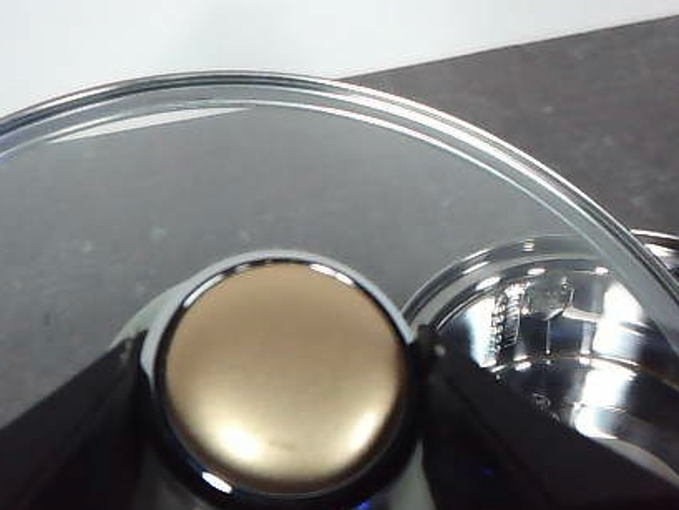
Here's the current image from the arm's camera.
Give me the depth of the spot at pixel (2, 329).
A) 287 mm
B) 586 mm
B
Calculate the distance from the spot at pixel (42, 329) to the spot at pixel (271, 60).
A) 680 mm
B) 384 mm
B
what is distance of the spot at pixel (78, 205) to the camera
A) 346 mm
B) 631 mm
B
In this picture, how far from the camera is the spot at pixel (145, 206)?
A) 641 mm
B) 388 mm
A
